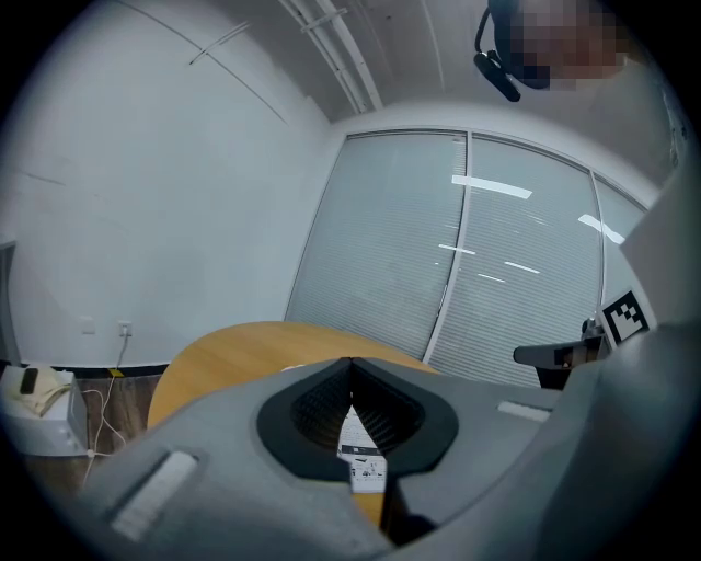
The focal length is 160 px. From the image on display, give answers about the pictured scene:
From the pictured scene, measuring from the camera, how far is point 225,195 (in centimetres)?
88.7

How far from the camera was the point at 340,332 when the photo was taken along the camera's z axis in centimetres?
89.0

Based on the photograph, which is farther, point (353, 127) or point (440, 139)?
point (353, 127)

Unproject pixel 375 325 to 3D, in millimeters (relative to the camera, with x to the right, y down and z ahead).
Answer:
(166, 294, 1006)

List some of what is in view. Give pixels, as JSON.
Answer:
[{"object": "book", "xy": [363, 462]}]

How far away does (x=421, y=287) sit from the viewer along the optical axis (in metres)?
0.922

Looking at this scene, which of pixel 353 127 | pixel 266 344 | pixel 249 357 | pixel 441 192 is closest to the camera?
pixel 249 357

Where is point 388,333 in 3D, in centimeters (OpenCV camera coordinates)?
(24.2, 33.3, 96.4)

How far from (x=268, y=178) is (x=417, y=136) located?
4.133 feet

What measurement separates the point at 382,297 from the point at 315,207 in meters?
0.942

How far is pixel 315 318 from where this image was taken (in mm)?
1199

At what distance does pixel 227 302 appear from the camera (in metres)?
1.060

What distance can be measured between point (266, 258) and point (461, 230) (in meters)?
1.410

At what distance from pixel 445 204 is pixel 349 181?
0.769 m

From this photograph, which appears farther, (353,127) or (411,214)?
(353,127)

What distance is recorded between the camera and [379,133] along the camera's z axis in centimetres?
120.4

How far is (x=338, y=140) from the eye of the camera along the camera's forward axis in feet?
4.524

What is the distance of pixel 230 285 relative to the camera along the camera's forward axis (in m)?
1.062
